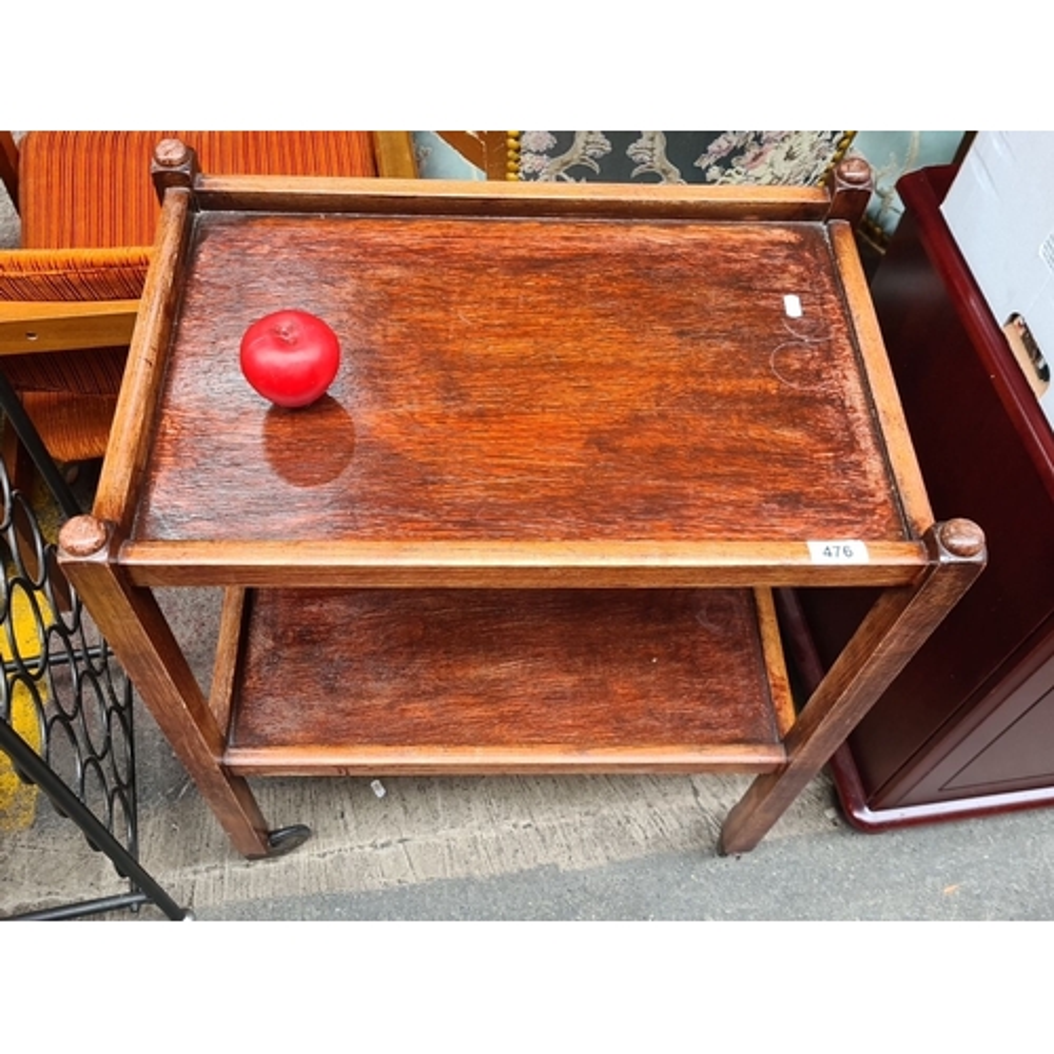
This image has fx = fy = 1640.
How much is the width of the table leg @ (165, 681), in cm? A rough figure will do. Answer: Roughly 5 cm
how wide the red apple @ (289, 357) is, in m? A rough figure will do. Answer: Roughly 0.08 m
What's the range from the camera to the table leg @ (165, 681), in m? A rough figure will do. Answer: Roughly 1.39 m
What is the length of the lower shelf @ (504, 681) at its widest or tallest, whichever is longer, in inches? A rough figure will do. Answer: Roughly 22 in
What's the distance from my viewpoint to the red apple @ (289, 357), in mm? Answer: Roughly 1309 mm
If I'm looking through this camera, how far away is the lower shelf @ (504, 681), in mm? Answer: Roughly 1634 mm
